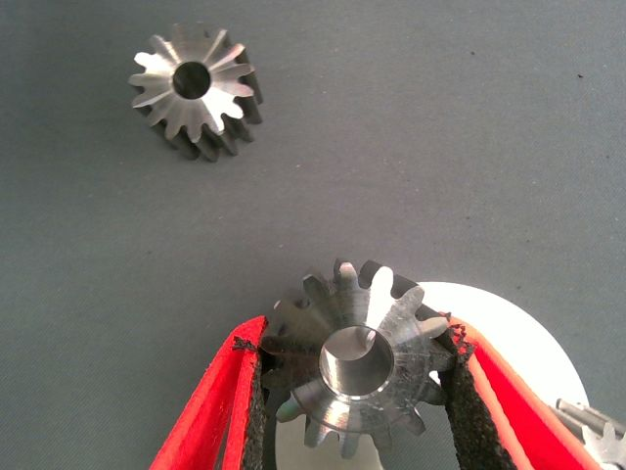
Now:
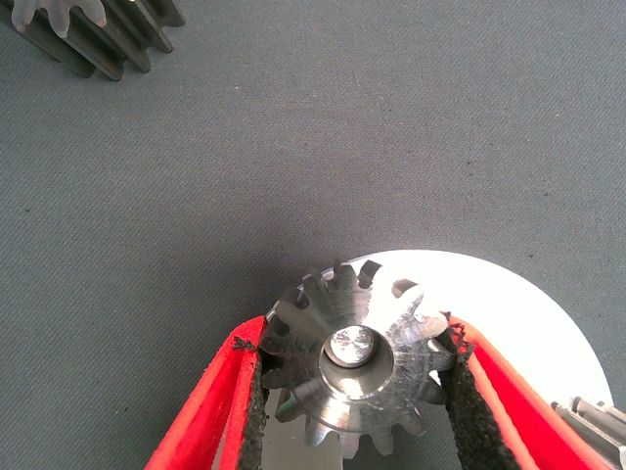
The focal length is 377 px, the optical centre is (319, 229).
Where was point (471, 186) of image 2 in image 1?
[470, 235]
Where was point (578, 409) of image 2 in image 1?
[560, 407]
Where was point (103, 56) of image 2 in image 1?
[210, 148]
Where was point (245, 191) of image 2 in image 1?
[303, 239]
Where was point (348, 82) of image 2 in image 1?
[378, 161]
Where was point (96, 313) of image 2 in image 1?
[194, 328]
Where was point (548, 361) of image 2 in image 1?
[534, 369]
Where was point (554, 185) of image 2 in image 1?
[534, 234]
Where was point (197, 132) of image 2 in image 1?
[269, 197]
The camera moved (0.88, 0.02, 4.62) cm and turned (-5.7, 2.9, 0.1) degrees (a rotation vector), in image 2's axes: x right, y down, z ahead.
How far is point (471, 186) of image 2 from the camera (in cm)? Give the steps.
Match in image 1: (470, 235)
Lens distortion: small
With the camera's turn undone = (470, 235) rotated by (5.7, -2.9, -0.1) degrees = (449, 197)
Disparity in x = 449 - 471 = -22 px
Pixels from centre = 449 - 319 = 130 px
Depth = (focal length · move right - pixels from centre · move ahead) / disparity = (377 · 0.88 - 130 · 4.62) / (-22) = (331.76 - 600.6) / (-22) = -268.84 / (-22) = 12.2 cm
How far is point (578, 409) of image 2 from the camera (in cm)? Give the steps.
Match in image 1: (560, 407)
Lens distortion: small
With the camera's turn undone = (560, 407) rotated by (5.7, -2.9, -0.1) degrees = (525, 358)
Disparity in x = 525 - 578 = -53 px
Pixels from centre = 525 - 319 = 206 px
Depth = (focal length · move right - pixels from centre · move ahead) / disparity = (377 · 0.88 - 206 · 4.62) / (-53) = (331.76 - 951.72) / (-53) = -619.96 / (-53) = 11.7 cm
